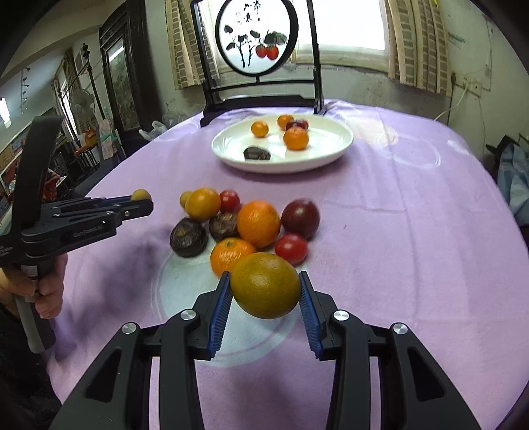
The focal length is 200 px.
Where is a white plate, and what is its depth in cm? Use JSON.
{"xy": [329, 136], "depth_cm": 36.3}
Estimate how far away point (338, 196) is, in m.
0.25
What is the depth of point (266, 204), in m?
0.20
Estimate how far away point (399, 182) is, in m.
0.25
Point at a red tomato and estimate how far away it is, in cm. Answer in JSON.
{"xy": [293, 248], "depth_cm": 17.9}
